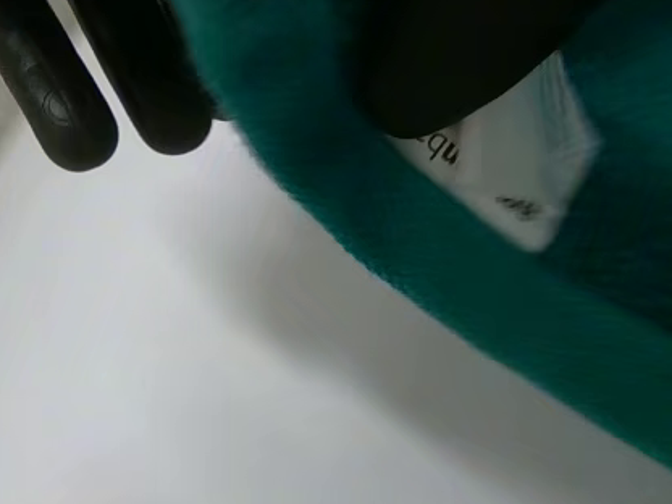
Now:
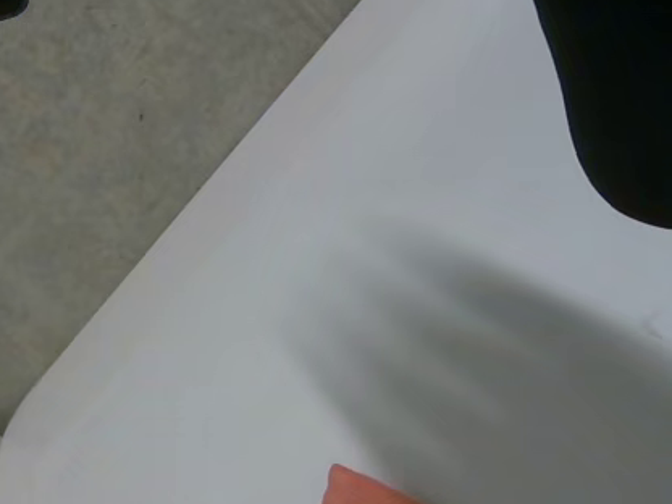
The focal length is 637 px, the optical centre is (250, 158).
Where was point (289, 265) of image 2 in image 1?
[60, 319]
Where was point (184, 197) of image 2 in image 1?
out of view
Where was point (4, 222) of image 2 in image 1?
out of view
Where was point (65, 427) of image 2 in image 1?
out of view
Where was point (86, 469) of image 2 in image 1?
out of view
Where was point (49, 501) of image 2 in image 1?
out of view
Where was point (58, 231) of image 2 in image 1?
out of view
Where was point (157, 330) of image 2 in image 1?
out of view
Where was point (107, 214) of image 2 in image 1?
out of view
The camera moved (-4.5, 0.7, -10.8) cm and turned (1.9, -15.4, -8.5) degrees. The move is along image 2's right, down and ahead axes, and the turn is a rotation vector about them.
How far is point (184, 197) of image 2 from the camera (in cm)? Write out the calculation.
Same point in image 1: out of view, so can't triangulate
Depth ≈ 69.5 cm
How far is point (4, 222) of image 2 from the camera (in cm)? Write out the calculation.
Same point in image 1: out of view, so can't triangulate
Depth ≈ 64.8 cm
